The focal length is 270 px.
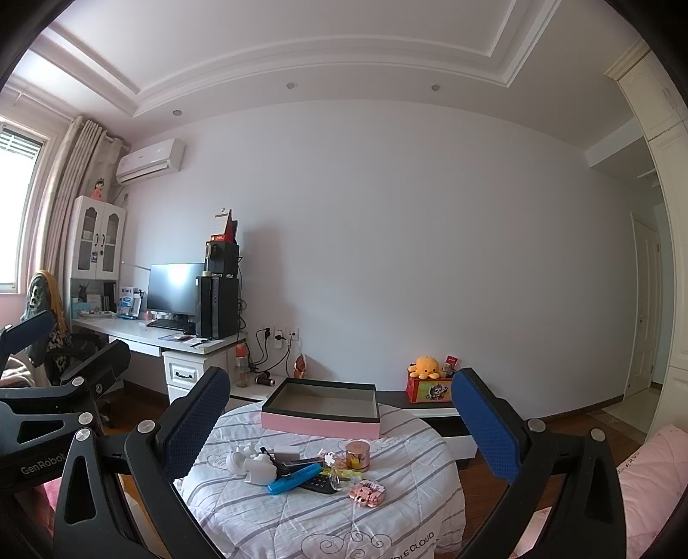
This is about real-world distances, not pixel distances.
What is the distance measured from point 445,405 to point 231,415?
1229 mm

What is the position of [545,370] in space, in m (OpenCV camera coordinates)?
(1.606, 0.594, 1.539)

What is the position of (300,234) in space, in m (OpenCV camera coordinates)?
(-0.248, -0.392, 1.696)

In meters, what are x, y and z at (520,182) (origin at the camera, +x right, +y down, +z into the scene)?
(1.426, -0.878, 1.583)

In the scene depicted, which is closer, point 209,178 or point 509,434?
point 509,434

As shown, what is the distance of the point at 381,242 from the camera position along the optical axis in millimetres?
1657

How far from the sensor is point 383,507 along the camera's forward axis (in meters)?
0.310

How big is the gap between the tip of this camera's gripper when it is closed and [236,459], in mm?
393

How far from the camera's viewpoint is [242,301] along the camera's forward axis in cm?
171.6

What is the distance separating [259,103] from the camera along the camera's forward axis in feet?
5.590

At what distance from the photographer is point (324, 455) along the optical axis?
0.434 meters

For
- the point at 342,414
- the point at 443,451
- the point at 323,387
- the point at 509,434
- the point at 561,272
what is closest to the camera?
the point at 509,434

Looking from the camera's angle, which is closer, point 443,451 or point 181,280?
point 443,451

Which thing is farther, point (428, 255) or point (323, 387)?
point (428, 255)

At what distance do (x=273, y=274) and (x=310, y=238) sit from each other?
1.114ft

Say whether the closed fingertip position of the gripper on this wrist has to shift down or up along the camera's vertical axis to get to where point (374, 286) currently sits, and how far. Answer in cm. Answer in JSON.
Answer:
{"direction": "up", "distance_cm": 8.9}

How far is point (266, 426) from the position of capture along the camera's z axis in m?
0.558

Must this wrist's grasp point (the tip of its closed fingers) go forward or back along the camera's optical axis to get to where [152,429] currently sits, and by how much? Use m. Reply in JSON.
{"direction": "back", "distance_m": 0.069}

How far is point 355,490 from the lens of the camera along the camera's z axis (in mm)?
339

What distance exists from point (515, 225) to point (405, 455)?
1.823m

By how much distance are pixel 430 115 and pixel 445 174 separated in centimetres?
56.0

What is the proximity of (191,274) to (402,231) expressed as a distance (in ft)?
4.692

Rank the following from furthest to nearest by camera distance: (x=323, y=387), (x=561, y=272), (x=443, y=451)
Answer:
(x=561, y=272) > (x=323, y=387) > (x=443, y=451)

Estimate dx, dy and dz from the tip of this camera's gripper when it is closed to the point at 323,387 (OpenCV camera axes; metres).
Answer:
(-0.047, 0.246, 0.647)

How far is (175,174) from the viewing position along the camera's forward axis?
1.803 meters

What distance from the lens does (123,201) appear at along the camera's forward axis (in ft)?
6.067

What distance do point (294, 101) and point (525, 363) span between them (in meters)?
2.711
